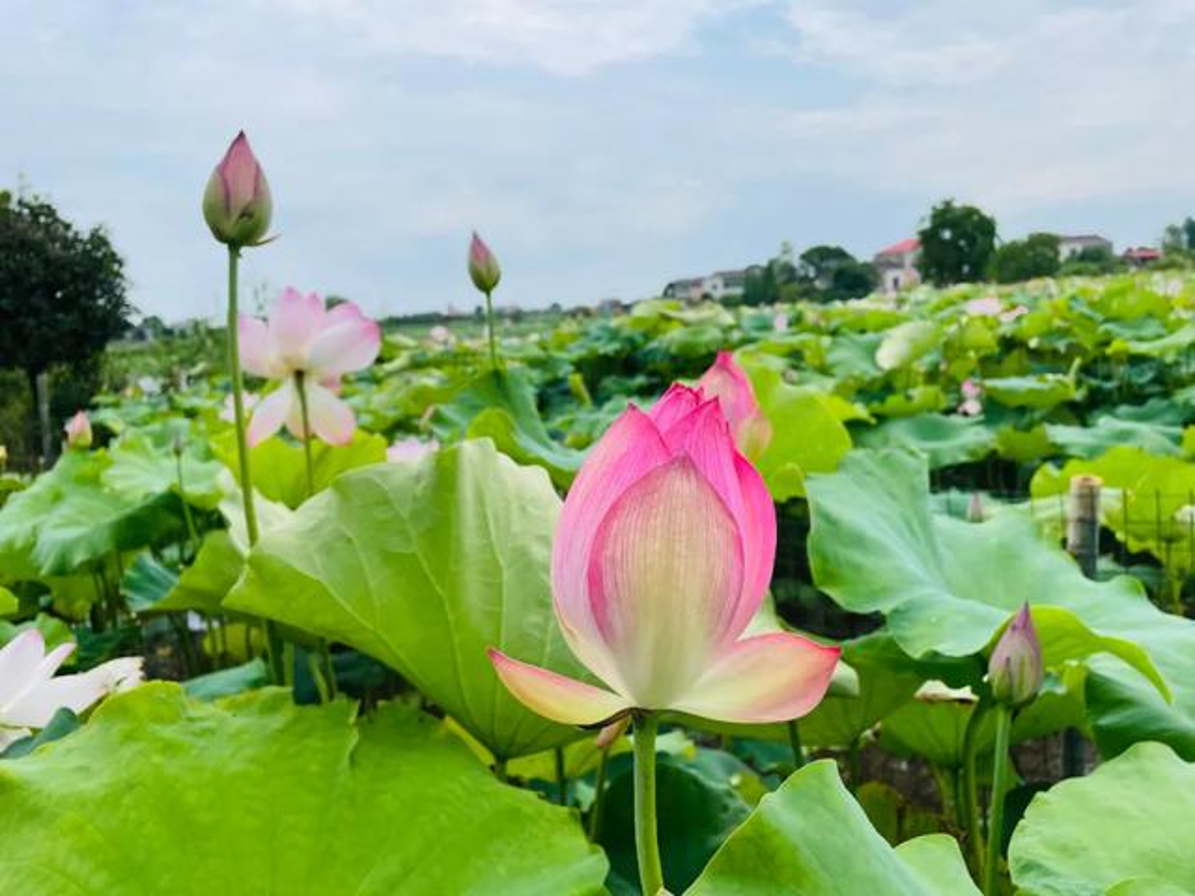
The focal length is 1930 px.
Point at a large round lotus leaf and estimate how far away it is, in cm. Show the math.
Position in the image: (988, 583)
Endpoints: (813, 504), (1194, 680)
Apparent span = sqrt((1194 - 813)^2 + (680 - 504)^2) = 420 px
Physical span ≈ 44.8 cm
Depth = focal length * physical span / apparent span = 1930 * 44.8 / 420 = 205.9 cm
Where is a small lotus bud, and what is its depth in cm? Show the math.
Position in the image: (238, 198)
Endpoints: (238, 247), (239, 133)
Apparent span = sqrt((239 - 238)^2 + (247 - 133)^2) = 114 px
Physical span ≈ 10.8 cm
Depth = focal length * physical span / apparent span = 1930 * 10.8 / 114 = 182.8 cm
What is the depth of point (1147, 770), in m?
1.573
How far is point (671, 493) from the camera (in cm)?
129.9
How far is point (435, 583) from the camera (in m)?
1.714
